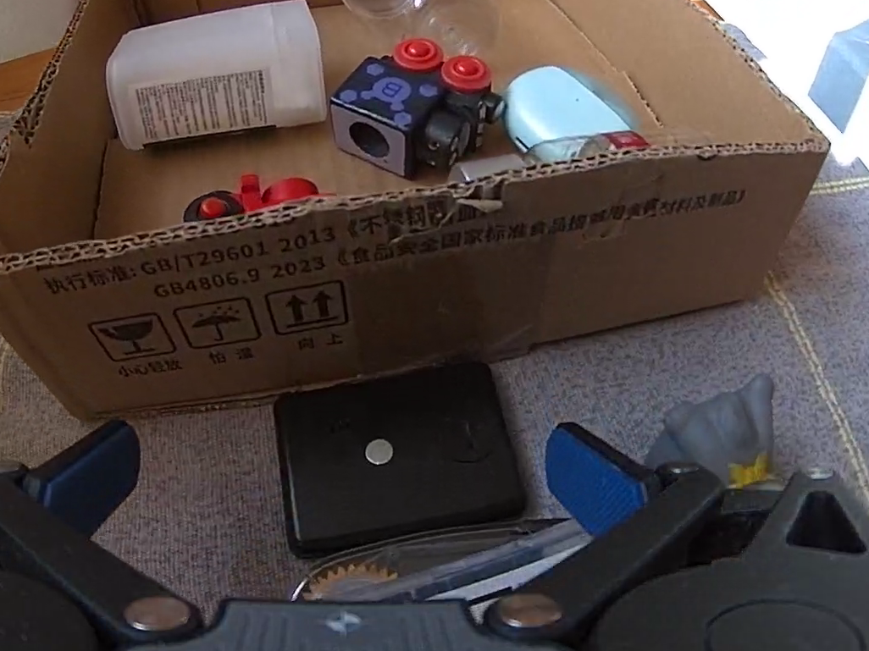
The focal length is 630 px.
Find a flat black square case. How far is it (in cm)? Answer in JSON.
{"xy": [401, 455], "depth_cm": 17.4}
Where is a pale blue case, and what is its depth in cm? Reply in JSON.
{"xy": [562, 113], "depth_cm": 22.0}
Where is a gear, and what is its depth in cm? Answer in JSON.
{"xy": [353, 577], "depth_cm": 15.0}
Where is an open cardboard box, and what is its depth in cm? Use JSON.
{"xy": [647, 252], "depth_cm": 16.7}
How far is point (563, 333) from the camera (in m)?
0.194
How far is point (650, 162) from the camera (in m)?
0.140
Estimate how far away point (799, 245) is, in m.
0.220
